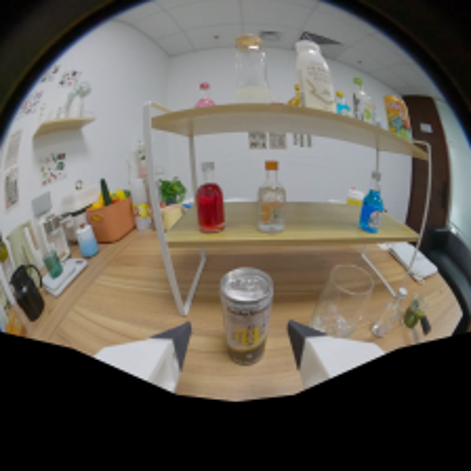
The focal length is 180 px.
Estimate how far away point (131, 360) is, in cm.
6.1
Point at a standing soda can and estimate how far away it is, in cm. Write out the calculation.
Location: (247, 314)
Edge pixels: (223, 316), (268, 316)
Size in pixels = 268 − 223 = 45 px
Physical size ≈ 4.5 cm
Depth = focal length × physical size ÷ size in pixels = 180 × 4.5 ÷ 45 = 18.0 cm
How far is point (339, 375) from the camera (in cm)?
4.8
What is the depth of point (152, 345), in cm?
8.0
